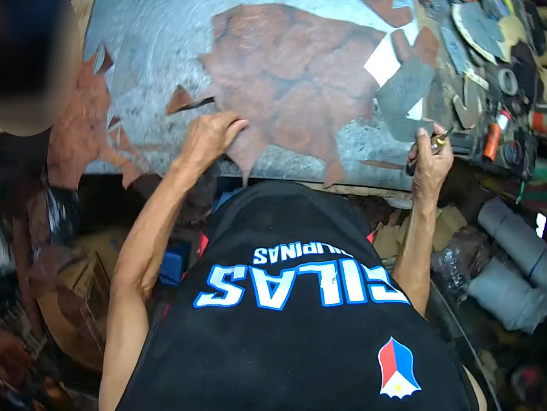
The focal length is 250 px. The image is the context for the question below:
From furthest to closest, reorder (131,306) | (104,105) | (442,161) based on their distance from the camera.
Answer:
(104,105) > (442,161) > (131,306)

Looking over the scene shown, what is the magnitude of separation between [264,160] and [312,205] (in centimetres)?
13.7

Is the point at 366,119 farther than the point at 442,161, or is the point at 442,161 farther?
the point at 366,119

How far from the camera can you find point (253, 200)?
427 millimetres

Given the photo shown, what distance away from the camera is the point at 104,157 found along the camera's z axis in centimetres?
43.0

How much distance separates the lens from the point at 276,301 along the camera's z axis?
238 millimetres

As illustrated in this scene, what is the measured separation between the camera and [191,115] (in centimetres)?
43.1

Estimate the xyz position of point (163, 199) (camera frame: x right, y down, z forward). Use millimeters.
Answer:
(-167, -10, 354)

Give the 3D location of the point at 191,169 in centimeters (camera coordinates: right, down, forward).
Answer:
(-12.7, -5.6, 37.3)

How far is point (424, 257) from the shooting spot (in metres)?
0.370

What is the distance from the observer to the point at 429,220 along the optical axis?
35.8 centimetres

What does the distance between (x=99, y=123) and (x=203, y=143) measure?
10.55 inches

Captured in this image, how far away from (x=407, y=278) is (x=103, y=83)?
0.702 m

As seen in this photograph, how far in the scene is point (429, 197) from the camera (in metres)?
0.351

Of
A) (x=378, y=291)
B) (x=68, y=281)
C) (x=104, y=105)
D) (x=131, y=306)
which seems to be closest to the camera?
(x=378, y=291)

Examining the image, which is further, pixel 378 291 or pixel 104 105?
pixel 104 105

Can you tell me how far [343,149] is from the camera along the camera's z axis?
1.529ft

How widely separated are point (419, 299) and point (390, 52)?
0.486 meters

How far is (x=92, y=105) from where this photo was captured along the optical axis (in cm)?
39.6

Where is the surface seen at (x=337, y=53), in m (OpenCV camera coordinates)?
(0.129, -0.295, 0.413)

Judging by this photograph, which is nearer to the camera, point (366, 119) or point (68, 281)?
point (366, 119)

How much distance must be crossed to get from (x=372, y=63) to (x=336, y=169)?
23.8 centimetres

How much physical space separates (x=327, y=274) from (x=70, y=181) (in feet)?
1.839
